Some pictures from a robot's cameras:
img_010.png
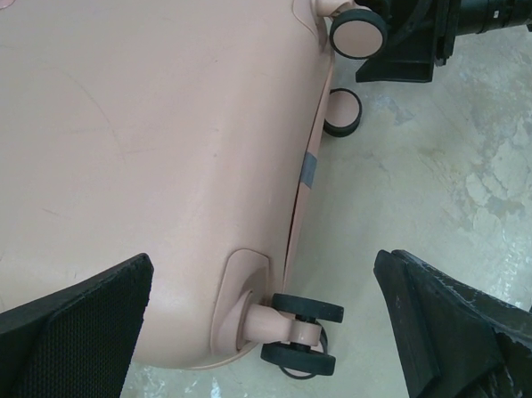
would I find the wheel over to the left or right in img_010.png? right
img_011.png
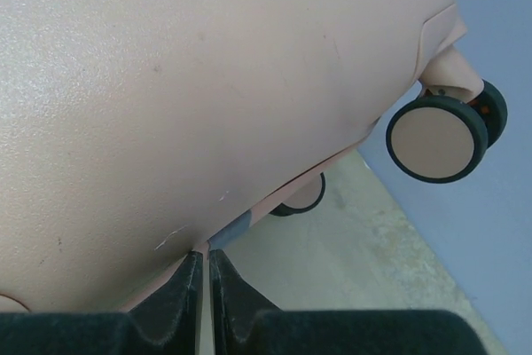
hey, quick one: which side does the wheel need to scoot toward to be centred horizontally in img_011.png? left
